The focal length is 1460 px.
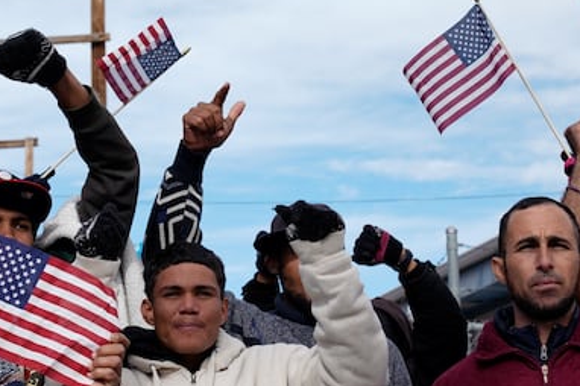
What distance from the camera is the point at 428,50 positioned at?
7.62 meters

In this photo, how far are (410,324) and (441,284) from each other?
3.05ft

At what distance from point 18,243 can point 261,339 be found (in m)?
1.32

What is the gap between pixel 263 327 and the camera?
18.8 feet

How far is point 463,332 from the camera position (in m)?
6.06

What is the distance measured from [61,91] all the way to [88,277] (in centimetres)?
106

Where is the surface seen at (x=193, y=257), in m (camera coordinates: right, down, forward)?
(-0.32, 0.21, 4.81)

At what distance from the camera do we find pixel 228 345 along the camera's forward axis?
481 cm

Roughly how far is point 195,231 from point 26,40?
3.10 ft

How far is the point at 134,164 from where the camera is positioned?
220 inches

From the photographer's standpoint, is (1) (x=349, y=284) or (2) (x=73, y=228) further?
(2) (x=73, y=228)

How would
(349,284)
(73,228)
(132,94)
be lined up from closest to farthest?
(349,284)
(73,228)
(132,94)

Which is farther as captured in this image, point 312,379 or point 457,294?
point 457,294

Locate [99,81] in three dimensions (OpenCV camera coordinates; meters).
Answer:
(-2.17, -1.27, 16.48)

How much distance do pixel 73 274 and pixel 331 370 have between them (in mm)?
868

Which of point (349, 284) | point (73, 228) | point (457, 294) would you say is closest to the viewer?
point (349, 284)

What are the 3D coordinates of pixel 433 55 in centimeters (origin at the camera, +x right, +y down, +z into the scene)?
(74, -71, 760)

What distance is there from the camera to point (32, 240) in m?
5.40

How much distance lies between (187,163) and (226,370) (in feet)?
3.52

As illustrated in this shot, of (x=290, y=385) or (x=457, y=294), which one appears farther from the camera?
(x=457, y=294)

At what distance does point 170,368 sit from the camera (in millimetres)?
4734

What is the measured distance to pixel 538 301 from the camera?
180 inches

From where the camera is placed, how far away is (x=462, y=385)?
4645mm
